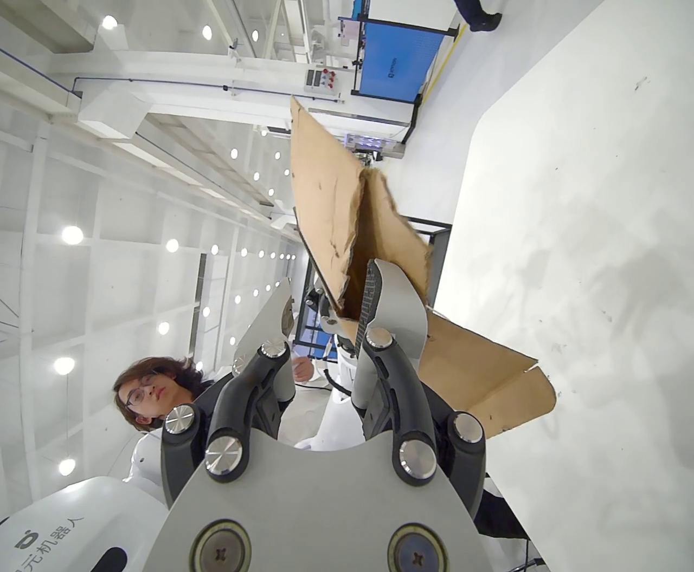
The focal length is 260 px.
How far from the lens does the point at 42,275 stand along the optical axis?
2268mm

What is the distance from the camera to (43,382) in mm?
2335

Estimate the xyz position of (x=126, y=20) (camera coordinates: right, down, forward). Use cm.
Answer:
(-216.3, -275.2, 248.5)

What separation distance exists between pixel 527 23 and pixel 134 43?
3.727 metres

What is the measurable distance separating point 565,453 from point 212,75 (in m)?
3.507

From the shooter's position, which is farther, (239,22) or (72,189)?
(239,22)

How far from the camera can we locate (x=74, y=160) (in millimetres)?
2354

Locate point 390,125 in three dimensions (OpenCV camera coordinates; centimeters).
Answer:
(76.9, -203.1, 336.9)

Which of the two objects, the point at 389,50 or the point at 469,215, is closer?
the point at 469,215

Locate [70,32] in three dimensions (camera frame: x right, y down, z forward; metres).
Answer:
(-2.251, -2.152, 1.960)

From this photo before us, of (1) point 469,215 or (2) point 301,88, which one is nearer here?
(1) point 469,215

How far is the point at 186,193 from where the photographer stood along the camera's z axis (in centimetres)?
389.2

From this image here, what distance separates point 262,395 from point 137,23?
4379mm

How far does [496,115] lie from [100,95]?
3241 millimetres

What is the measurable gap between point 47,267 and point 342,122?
11.707 feet

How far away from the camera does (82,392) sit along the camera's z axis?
2737mm

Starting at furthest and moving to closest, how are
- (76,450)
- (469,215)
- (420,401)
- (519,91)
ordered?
(76,450) → (469,215) → (519,91) → (420,401)

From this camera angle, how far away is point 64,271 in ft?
8.053

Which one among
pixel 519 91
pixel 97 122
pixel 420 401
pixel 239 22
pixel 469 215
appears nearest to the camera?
pixel 420 401

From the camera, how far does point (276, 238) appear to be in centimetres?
624.7

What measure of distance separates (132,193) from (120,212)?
28.2 cm

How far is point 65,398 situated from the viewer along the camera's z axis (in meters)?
2.564

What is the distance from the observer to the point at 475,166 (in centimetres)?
52.4
